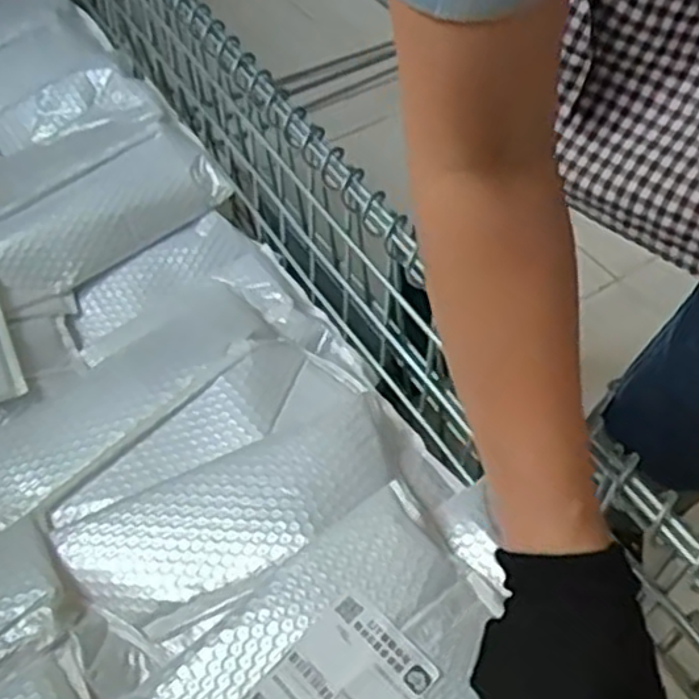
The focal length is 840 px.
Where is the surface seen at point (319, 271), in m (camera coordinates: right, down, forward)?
(-0.026, -0.067, 0.723)

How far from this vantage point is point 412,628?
0.505 meters

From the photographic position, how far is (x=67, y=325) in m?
0.770

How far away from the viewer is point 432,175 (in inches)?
14.58

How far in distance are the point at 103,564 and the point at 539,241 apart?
14.70 inches

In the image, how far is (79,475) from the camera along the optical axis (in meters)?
0.632

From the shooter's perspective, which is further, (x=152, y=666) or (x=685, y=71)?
(x=685, y=71)

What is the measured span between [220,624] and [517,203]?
1.072ft

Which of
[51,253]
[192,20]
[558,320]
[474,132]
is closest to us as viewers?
[474,132]

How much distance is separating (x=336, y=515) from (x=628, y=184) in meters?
0.316

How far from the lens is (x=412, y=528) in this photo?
0.544 metres

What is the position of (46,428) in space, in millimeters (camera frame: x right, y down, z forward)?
(-250, 65, 683)

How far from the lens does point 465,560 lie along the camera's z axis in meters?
0.553

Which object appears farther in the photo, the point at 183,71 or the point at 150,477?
the point at 183,71

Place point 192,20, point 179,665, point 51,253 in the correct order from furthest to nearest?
point 51,253 > point 192,20 > point 179,665

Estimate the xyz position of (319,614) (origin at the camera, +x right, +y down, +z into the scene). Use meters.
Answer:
(-0.019, 0.164, 0.516)

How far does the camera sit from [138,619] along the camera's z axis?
0.555m

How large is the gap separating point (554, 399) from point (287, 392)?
0.297 meters

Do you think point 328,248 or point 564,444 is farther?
point 328,248

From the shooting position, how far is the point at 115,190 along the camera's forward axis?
2.663 ft

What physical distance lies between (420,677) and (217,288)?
41.2cm

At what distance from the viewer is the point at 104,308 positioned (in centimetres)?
77.9

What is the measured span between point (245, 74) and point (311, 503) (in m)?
0.328
